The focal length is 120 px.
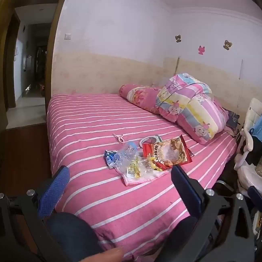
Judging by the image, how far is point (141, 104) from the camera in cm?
124.1

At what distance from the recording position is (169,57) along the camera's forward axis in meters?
2.138

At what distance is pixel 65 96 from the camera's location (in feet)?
3.867

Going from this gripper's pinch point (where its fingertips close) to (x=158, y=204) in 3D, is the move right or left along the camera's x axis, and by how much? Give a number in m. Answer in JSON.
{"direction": "right", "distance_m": 0.111}

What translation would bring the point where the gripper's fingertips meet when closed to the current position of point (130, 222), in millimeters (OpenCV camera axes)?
(16, 233, 162)

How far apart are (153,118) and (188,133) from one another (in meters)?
0.328

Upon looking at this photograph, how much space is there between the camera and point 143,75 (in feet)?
7.073

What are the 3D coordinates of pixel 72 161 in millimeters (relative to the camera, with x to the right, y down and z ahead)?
(-234, 125, 452)

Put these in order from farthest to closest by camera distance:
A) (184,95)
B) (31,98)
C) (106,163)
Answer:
(31,98) → (184,95) → (106,163)

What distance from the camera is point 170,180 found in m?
0.462

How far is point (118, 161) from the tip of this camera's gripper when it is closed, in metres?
0.354

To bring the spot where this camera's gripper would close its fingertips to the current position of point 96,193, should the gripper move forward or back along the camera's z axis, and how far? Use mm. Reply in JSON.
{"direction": "forward", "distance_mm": 213}

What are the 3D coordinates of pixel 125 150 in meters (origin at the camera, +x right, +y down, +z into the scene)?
(-0.021, 0.080, 0.515)

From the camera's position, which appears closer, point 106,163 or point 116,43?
point 106,163

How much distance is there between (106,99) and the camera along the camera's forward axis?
1.328m

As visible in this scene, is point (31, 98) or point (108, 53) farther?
point (31, 98)

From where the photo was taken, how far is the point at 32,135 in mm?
1251

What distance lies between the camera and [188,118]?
86.3 centimetres

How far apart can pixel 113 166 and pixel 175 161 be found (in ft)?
0.853

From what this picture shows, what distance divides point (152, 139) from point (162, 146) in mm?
140

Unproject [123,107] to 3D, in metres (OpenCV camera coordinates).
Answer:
(-0.066, -0.229, 1.185)

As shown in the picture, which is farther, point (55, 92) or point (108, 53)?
point (108, 53)

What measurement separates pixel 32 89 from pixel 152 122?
4218mm

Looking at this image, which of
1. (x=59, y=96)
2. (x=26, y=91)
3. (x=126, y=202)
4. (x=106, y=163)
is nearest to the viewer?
(x=126, y=202)

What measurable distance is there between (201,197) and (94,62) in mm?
1886

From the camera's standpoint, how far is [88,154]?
1.614 feet

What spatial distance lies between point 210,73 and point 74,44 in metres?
2.102
